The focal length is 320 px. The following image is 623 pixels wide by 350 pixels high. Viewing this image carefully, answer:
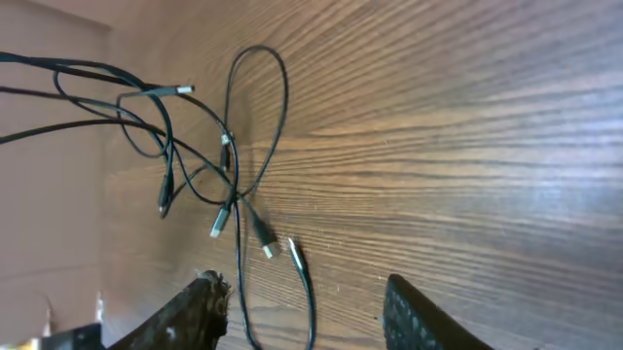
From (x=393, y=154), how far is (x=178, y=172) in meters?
0.37

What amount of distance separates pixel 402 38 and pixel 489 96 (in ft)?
0.25

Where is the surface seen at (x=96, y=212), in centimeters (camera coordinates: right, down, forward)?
(-55.2, 10.1, 81.4)

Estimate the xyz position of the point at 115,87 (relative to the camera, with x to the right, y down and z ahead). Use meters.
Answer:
(-0.473, -0.211, 0.764)

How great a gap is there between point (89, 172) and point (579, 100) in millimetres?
961

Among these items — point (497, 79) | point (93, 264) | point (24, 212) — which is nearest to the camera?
point (497, 79)

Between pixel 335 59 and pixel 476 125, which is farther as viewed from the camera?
pixel 335 59

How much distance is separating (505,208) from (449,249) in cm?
4.1

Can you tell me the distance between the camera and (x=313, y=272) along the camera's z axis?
277mm

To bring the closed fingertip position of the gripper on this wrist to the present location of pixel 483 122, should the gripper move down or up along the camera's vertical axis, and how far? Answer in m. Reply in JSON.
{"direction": "up", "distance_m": 0.065}

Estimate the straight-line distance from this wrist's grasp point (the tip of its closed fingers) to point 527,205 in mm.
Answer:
139

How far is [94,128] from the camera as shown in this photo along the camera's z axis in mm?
826

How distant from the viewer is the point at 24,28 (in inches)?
29.21

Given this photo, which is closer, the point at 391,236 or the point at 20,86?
the point at 391,236

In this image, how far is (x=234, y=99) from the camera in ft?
1.24

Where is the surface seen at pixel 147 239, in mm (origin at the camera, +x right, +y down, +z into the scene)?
(-297, 122, 577)

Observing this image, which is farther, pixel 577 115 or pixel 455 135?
pixel 455 135

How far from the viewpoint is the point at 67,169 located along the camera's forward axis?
30.68 inches

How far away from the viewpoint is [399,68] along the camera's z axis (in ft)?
0.73

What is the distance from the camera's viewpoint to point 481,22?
0.609 feet

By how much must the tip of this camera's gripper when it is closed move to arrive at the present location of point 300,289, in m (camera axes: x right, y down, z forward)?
(-0.008, 0.071, 0.194)

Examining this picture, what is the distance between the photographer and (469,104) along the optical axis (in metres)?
0.19

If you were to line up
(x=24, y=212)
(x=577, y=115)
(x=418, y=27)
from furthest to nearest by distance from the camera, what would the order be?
(x=24, y=212)
(x=418, y=27)
(x=577, y=115)

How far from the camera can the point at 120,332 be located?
686 millimetres

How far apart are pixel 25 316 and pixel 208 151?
2.224 ft

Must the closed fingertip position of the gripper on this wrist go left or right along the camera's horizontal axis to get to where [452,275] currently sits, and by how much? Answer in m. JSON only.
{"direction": "right", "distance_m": 0.089}

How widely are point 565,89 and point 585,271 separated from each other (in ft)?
0.29
